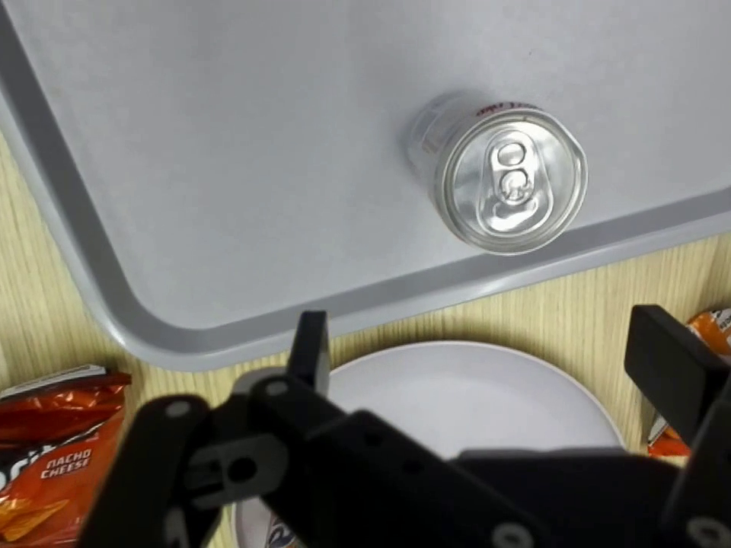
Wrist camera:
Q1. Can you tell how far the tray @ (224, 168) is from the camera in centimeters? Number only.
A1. 30.0

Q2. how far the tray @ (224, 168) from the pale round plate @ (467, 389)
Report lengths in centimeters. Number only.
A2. 19.9

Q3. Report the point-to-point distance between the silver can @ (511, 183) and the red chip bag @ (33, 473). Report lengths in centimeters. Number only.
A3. 29.5

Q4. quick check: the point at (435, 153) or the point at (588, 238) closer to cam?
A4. point at (435, 153)

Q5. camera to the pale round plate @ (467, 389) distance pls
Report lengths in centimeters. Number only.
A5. 35.3

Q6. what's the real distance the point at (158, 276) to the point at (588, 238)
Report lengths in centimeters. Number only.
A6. 24.6

